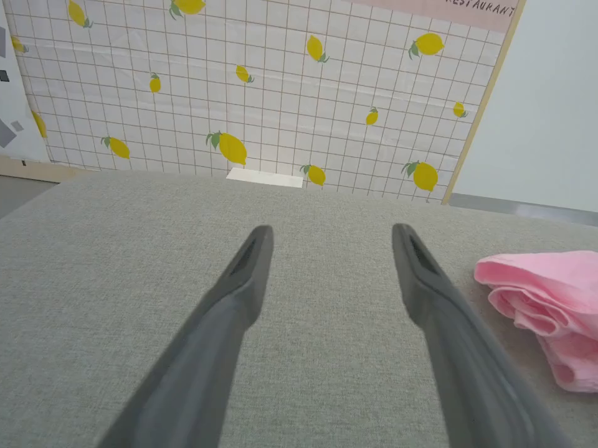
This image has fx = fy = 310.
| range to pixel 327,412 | 0.186 m |
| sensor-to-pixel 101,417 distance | 0.176 m |
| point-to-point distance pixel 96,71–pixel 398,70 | 0.799 m |
